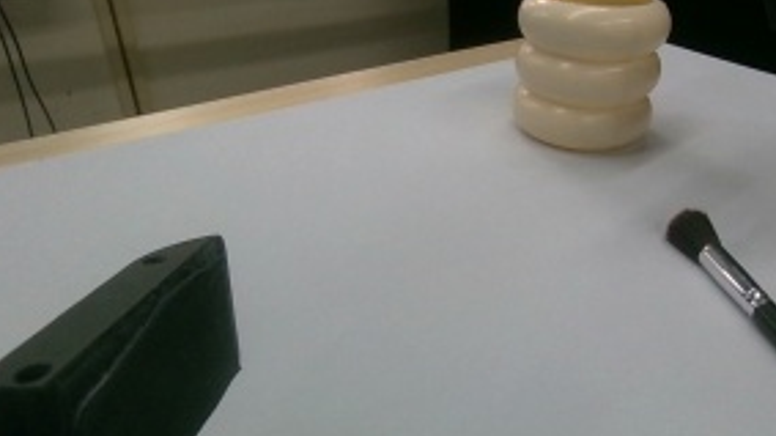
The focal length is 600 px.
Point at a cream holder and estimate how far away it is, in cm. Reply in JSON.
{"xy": [596, 31], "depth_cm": 37.3}
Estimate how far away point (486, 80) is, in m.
0.545
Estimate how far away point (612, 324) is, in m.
0.269
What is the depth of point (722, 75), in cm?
58.3
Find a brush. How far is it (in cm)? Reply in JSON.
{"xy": [695, 237], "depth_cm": 31.1}
